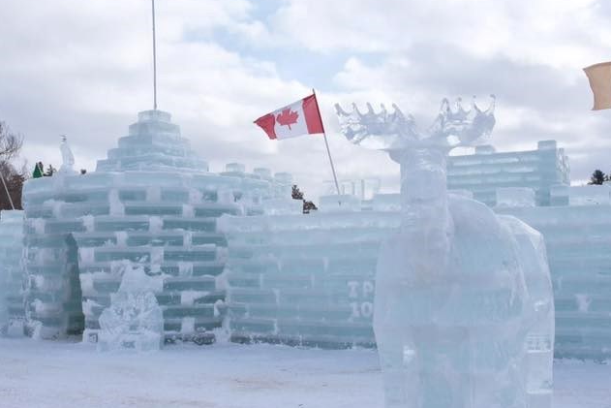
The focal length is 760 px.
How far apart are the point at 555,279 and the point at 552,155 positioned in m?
4.10

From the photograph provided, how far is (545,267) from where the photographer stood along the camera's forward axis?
6.13 metres

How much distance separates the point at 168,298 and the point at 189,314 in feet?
1.64

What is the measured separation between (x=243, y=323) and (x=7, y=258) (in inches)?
246

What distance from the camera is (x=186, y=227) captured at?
13699mm

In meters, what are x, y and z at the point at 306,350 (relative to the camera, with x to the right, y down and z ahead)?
(0.01, 2.49, 12.87)

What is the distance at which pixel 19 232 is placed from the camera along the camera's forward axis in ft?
55.2

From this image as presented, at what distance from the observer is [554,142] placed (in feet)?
48.8

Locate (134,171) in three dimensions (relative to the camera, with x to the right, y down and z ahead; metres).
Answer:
(-3.19, -0.61, 13.95)

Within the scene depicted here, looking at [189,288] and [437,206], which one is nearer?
[437,206]

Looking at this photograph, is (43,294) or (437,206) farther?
(43,294)

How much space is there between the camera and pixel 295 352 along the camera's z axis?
1266 centimetres

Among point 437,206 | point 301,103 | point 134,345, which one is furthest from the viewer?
point 301,103

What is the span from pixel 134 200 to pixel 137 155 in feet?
5.66

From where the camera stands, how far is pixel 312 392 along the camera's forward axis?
361 inches

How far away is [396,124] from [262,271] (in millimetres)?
8771

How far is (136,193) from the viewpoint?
44.5ft

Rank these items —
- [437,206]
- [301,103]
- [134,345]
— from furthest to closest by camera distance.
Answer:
[301,103], [134,345], [437,206]

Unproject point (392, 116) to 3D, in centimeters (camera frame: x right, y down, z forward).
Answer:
(60, -60, 524)

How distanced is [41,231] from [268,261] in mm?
4417

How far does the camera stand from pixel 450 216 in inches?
204

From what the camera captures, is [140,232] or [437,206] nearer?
[437,206]

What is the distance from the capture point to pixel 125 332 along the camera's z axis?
505 inches
